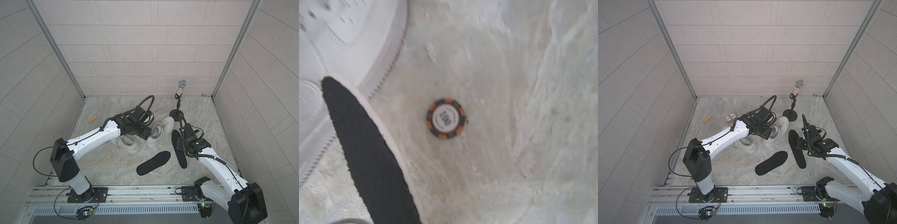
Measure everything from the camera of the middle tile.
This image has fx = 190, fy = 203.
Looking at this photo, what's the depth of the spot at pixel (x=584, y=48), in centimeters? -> 21.2cm
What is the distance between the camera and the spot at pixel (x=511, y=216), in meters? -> 0.178m
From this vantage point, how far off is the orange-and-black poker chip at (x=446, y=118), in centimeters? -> 19.5cm
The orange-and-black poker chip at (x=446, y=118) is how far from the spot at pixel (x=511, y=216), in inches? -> 4.3in
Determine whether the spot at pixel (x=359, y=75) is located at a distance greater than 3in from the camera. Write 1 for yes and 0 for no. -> 1
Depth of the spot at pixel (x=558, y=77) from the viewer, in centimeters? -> 20.6cm
